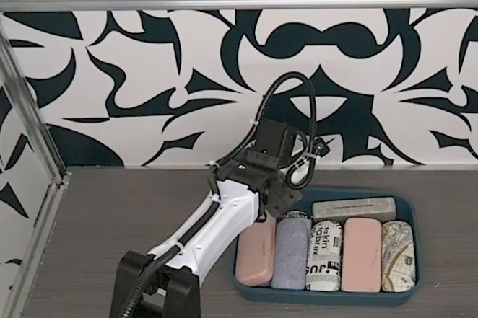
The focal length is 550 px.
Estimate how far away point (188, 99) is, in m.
1.133
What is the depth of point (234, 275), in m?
0.983
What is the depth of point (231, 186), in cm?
73.2
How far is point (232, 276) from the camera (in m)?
0.975
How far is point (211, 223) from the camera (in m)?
0.669
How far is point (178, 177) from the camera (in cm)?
123.0
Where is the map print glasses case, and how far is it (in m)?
(398, 262), 0.990 m
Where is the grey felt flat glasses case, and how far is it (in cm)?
(384, 207), 105.2 cm
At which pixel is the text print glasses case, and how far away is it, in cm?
(323, 264), 98.8 cm
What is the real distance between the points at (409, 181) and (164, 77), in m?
0.587
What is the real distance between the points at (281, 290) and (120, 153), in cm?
53.5
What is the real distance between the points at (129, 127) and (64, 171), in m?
0.206
